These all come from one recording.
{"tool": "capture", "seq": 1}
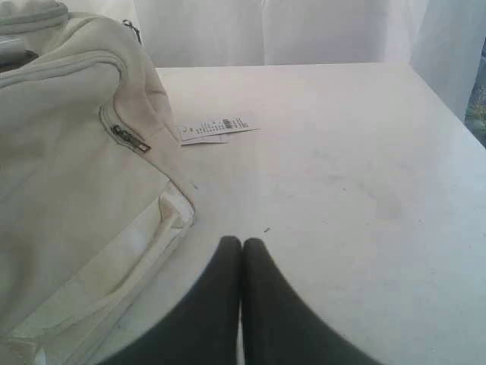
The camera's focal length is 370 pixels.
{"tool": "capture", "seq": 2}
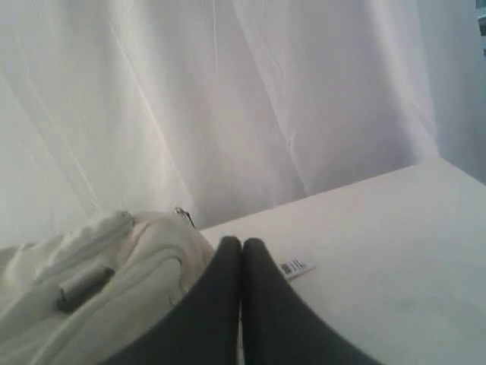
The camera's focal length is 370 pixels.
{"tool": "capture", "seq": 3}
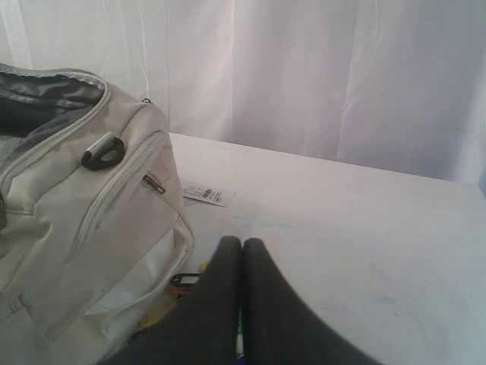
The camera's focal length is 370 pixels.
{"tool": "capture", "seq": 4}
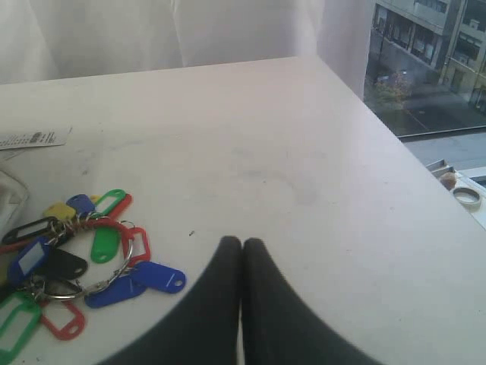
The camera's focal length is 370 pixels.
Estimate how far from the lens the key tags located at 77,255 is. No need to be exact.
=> About 13in
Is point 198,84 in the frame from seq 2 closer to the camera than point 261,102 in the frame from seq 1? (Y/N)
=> N
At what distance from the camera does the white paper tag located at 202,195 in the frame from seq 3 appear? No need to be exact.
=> About 25in
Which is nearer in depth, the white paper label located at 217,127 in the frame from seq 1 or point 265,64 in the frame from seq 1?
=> The white paper label located at 217,127 in the frame from seq 1
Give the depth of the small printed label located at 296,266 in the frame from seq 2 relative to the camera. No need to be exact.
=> About 21in
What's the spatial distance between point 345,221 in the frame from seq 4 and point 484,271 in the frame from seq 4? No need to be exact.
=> About 5in
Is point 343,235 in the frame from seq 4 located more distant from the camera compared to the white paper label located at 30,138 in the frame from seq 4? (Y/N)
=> N
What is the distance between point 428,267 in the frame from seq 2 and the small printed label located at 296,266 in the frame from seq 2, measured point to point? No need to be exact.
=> About 7in
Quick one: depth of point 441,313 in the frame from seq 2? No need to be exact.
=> About 14in
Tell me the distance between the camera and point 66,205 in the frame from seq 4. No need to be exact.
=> About 15in
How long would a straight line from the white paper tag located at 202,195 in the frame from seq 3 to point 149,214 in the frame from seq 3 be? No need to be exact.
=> About 8in
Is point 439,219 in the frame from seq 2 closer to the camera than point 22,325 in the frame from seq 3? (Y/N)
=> N
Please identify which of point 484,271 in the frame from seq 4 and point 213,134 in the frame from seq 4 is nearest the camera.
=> Point 484,271 in the frame from seq 4
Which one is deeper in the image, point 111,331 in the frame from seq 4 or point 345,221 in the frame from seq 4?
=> Point 345,221 in the frame from seq 4
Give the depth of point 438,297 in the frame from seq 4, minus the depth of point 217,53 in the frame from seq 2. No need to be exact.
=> -17in
